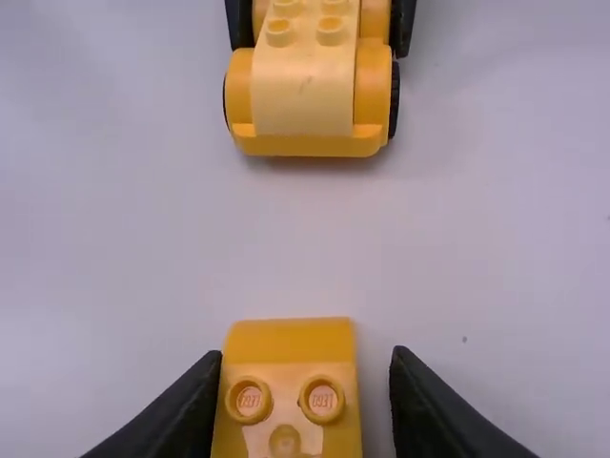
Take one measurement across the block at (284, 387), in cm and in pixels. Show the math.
Actual size ≈ 3.1 cm
Opposite edges: (219, 387), (357, 387)
Size in the image = 357 − 219 = 138 px
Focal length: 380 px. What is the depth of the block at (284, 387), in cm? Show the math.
Depth = focal length × actual size / size in the image = 380 × 3.1 / 138 = 8.5 cm
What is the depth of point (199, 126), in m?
0.162
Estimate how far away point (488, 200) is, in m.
0.127
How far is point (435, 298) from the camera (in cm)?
11.2
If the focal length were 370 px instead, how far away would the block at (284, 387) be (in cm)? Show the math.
Depth = focal length × actual size / size in the image = 370 × 3.1 / 138 = 8.3 cm
